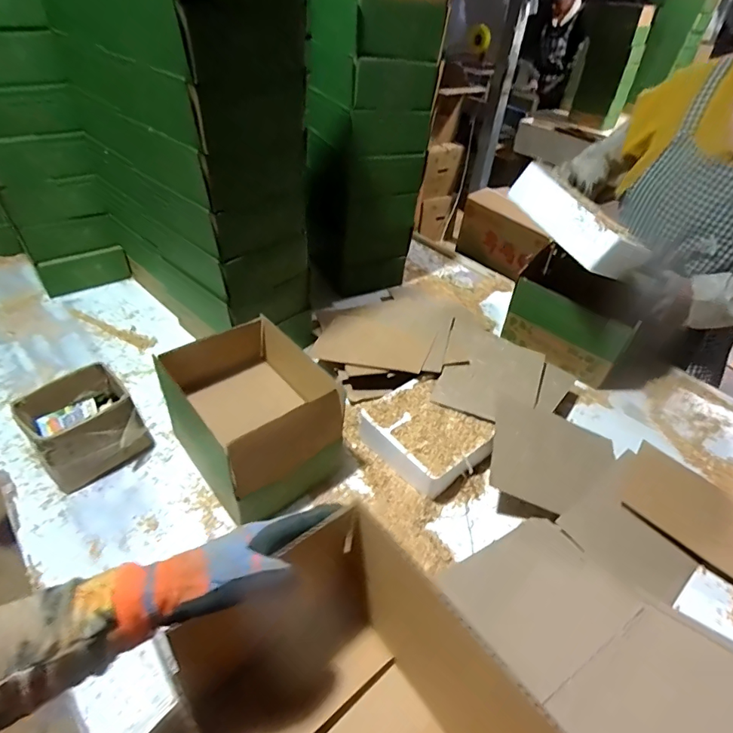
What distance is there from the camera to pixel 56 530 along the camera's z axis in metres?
0.673

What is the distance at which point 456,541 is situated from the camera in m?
0.707

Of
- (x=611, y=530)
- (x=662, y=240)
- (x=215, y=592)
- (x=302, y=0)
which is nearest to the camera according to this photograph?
(x=215, y=592)

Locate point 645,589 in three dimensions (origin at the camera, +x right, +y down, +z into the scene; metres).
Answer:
(0.409, 0.327, 0.674)

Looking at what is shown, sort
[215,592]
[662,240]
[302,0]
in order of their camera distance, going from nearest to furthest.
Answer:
[215,592]
[302,0]
[662,240]

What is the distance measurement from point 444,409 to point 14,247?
4.310 feet

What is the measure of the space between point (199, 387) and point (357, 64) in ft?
2.191

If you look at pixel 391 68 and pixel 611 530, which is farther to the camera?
pixel 391 68

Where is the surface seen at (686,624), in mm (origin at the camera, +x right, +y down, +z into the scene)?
(419, 338, 602)

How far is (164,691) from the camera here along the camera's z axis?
0.541 m

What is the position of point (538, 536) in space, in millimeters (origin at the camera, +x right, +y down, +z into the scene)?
(269, 266, 719)

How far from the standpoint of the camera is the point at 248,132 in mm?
660

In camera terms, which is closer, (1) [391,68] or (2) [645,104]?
(1) [391,68]

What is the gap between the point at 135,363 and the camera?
37.90 inches

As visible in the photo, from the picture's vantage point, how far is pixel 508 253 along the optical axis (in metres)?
2.088

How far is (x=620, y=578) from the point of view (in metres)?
0.676

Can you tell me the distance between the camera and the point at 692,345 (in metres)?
1.025

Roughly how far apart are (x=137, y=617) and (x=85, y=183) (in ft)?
3.421

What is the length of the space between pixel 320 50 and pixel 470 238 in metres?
1.312

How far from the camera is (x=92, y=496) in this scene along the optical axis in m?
0.716

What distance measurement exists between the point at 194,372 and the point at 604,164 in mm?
1028

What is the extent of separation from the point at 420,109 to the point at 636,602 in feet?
3.118

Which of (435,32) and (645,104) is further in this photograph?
(645,104)
